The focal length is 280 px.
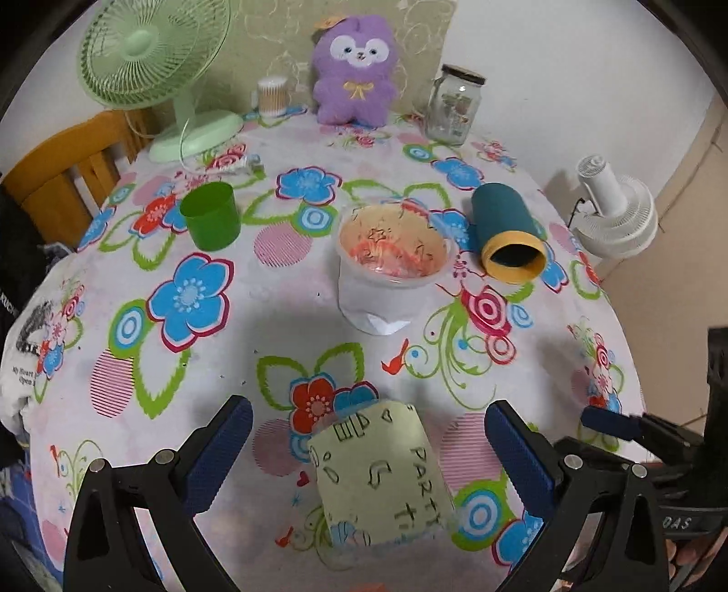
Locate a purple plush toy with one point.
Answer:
(353,68)

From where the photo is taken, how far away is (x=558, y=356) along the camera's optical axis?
0.728 feet

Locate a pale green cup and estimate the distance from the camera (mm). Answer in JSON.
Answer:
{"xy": [380, 474], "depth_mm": 105}

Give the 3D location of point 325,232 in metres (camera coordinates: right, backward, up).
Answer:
(-0.039, -0.253, 0.080)

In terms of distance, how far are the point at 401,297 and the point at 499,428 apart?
9.4cm

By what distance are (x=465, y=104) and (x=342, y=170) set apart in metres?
0.240

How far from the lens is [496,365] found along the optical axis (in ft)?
0.688

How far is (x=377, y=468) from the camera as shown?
106 mm

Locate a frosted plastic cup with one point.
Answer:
(391, 269)

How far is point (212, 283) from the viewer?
8.29 inches

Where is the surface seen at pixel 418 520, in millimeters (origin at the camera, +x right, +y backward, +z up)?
(22, -93, -84)

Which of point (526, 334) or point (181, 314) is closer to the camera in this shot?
point (181, 314)

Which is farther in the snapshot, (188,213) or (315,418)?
(188,213)

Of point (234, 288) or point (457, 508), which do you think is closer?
point (457, 508)

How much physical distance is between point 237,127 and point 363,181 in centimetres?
26.5

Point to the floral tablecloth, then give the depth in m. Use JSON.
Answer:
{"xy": [282, 319], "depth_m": 0.205}

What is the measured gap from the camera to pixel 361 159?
12.96 inches

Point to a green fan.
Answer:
[150,55]

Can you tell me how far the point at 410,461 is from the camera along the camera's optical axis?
0.357ft

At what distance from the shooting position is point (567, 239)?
0.326 metres

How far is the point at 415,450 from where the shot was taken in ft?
0.370

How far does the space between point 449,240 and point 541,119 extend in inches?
25.49

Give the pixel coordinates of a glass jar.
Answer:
(453, 105)
